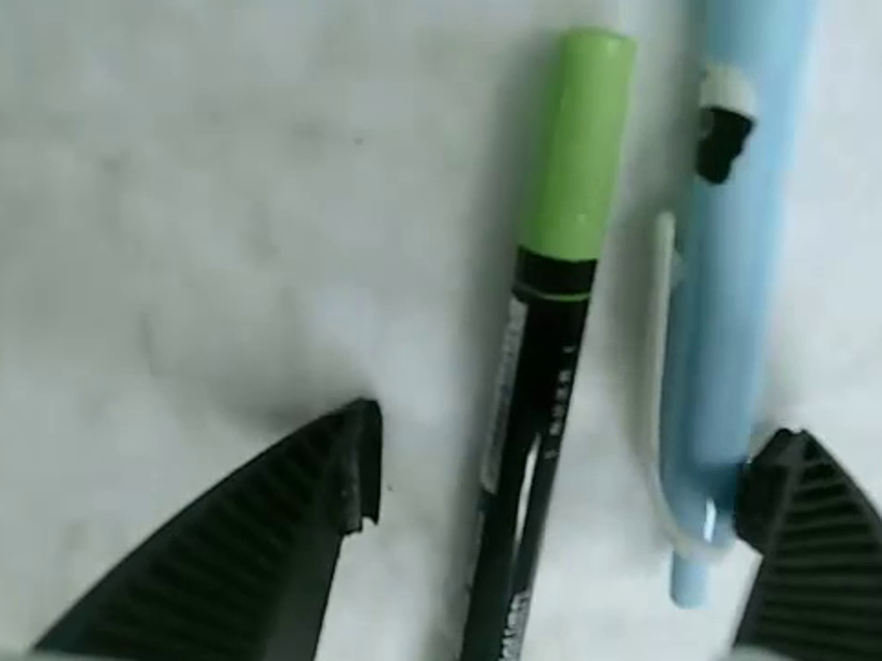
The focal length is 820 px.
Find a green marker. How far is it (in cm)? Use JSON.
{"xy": [562, 235], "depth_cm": 11.7}
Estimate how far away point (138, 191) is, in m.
0.121
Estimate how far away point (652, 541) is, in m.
0.149
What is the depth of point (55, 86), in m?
0.115
